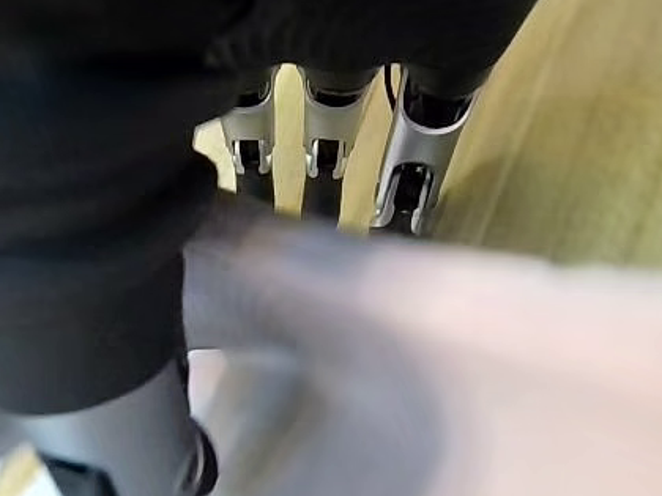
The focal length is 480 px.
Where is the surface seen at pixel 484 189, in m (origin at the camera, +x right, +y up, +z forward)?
(0.046, 0.018, 0.148)

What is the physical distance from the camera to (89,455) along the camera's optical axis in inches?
2.62

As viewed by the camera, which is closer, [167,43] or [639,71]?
[167,43]

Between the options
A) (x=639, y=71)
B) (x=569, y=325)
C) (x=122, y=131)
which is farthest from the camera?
(x=569, y=325)

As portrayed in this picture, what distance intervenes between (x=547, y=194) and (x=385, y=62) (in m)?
0.081

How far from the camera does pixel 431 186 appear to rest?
0.464 ft

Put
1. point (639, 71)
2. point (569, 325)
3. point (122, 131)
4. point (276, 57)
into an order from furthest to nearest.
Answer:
point (569, 325) > point (639, 71) > point (276, 57) > point (122, 131)

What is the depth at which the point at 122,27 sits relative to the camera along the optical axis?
43 mm

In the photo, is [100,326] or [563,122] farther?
[563,122]

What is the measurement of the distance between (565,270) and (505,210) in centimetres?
2.3

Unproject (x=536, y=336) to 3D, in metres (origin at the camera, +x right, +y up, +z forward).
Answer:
(0.064, -0.028, 0.158)

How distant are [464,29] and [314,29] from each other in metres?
0.026

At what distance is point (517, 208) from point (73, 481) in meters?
0.128

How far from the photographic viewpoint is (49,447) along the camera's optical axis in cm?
6.6

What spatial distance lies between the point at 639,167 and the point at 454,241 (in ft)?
0.169

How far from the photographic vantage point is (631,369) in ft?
0.508

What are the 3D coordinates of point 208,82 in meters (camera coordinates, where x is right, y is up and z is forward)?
(-0.014, 0.019, 0.053)

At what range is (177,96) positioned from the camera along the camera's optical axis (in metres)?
0.050

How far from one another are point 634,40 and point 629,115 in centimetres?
2.0

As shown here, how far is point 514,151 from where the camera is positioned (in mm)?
144

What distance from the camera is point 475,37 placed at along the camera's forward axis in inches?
3.14

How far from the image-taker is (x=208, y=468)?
0.307 ft

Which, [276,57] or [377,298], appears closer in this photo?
[276,57]
